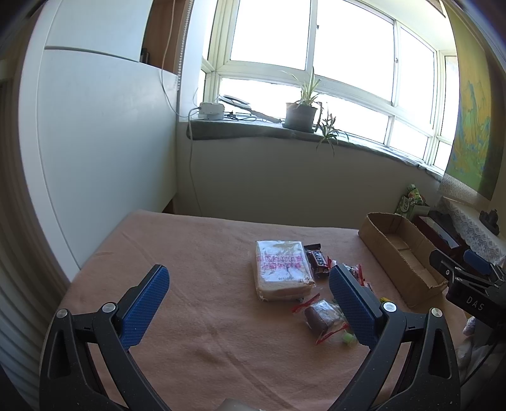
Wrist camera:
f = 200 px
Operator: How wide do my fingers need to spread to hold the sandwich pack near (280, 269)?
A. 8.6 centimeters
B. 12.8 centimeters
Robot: A
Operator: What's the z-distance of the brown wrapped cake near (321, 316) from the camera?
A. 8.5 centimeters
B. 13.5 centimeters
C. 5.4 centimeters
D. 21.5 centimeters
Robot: D
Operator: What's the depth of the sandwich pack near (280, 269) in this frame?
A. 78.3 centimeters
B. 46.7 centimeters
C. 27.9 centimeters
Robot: C
